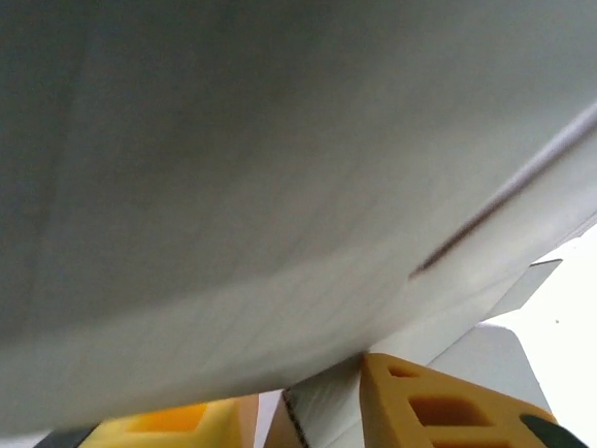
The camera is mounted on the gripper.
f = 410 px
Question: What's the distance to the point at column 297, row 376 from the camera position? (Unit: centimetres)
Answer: 7.8 centimeters, roughly.

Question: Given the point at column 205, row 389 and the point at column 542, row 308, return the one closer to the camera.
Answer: Should be the point at column 205, row 389.

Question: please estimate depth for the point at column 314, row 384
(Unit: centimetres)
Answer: The depth is 8.6 centimeters.

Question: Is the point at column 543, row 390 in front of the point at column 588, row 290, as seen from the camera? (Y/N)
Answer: Y

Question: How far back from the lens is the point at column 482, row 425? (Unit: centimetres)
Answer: 6.3 centimeters or so.

